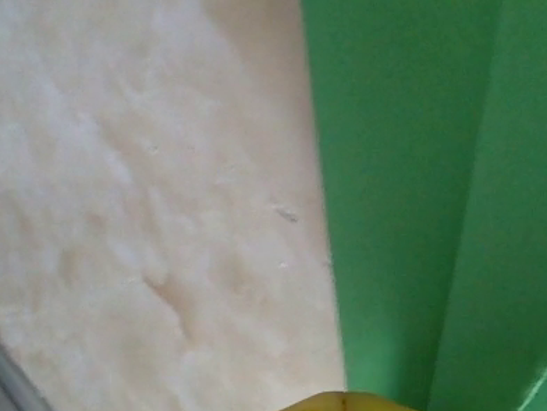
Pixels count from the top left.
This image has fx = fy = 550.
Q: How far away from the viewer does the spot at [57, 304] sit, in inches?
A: 8 in
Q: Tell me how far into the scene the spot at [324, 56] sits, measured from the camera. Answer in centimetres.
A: 11 cm
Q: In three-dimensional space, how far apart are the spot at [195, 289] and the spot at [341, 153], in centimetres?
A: 6 cm
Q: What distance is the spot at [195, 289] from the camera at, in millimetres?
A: 147 mm
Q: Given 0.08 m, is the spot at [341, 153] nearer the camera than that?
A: no
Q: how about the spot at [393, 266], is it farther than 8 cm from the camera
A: yes
